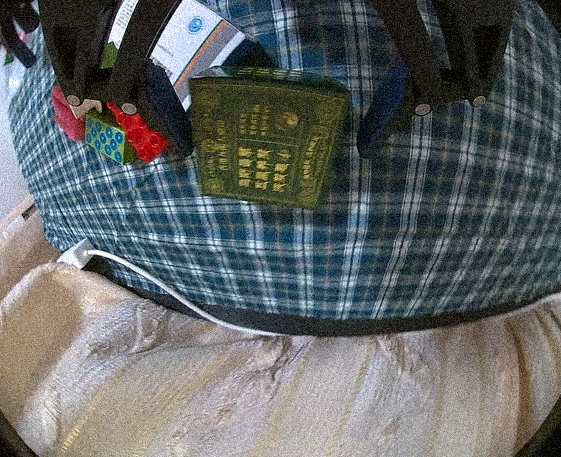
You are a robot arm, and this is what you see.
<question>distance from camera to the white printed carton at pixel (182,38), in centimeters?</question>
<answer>7.8 cm</answer>
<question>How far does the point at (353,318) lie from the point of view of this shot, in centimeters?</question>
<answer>21.7 cm</answer>
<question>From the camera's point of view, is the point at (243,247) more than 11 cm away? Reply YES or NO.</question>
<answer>YES</answer>
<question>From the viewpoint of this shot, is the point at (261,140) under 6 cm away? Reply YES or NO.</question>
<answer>NO</answer>
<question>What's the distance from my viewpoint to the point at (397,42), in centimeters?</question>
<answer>3.8 cm</answer>
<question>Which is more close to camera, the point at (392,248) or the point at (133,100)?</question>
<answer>The point at (133,100)</answer>
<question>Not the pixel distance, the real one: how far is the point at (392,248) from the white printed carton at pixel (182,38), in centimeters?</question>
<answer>19.5 cm</answer>
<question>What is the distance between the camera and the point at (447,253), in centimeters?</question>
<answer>14.7 cm</answer>
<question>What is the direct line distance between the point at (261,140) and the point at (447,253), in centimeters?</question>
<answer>16.7 cm</answer>
